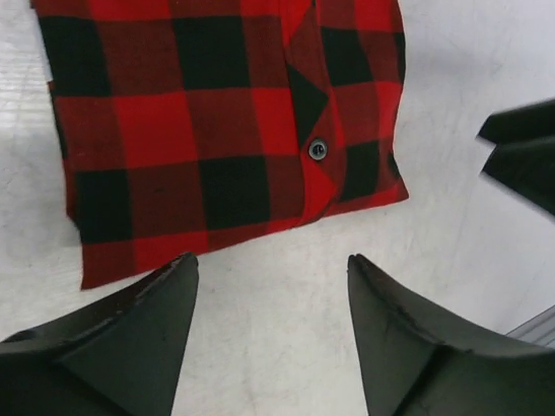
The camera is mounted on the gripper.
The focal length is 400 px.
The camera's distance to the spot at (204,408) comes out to three hundred ten millimetres.
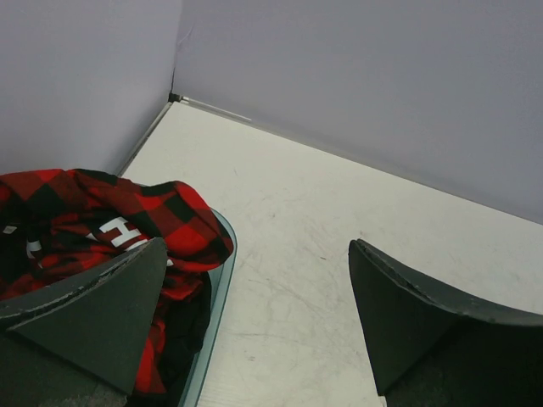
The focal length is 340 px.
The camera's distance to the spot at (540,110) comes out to seven hundred forty-four millimetres.
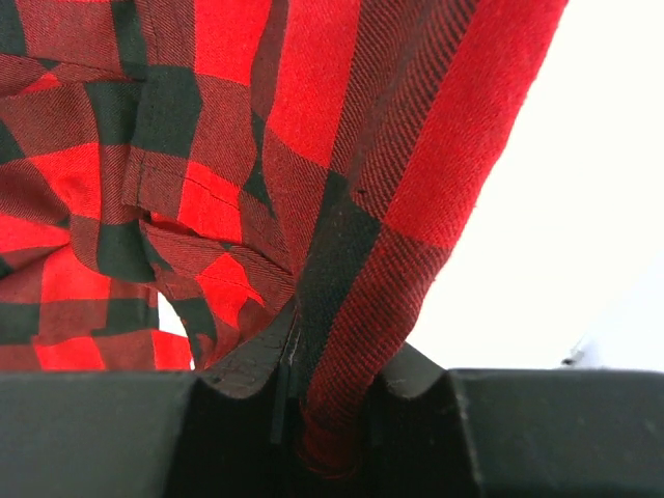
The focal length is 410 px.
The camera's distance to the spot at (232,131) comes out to one hundred eighty millimetres.
